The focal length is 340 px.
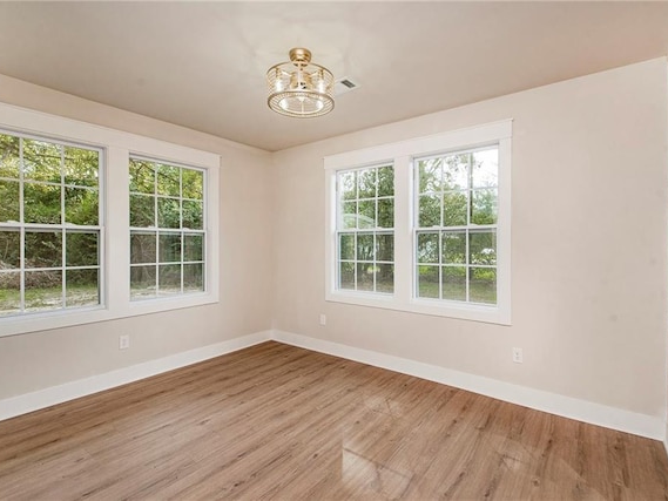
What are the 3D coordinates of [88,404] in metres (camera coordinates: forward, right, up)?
(2.97, -2.08, -1.31)

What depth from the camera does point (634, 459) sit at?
2102 millimetres

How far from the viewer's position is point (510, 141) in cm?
295

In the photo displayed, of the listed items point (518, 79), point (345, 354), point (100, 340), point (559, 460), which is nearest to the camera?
point (559, 460)

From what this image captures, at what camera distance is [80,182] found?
3.23 m

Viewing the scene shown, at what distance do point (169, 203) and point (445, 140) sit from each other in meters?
3.03

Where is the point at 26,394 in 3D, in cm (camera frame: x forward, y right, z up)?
(284, -248, -117)

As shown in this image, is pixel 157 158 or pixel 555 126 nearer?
pixel 555 126

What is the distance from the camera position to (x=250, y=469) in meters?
2.08

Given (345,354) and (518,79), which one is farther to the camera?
(345,354)

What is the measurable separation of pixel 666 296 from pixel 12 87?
5.13 m

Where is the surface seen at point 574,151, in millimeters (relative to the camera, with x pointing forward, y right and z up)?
(2643, 1899, 777)

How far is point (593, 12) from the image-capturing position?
1895mm

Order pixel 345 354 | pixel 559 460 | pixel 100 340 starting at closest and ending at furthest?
pixel 559 460
pixel 100 340
pixel 345 354

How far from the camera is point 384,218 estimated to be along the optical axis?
3.89 metres

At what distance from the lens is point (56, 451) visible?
2312mm

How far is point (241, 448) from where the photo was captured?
7.55 ft

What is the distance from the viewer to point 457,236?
334cm

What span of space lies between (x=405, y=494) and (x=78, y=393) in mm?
2933

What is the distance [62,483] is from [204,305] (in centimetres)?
222

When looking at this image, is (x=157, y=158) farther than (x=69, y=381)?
Yes

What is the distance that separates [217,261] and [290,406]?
208cm

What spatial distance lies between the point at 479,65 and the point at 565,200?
49.4 inches
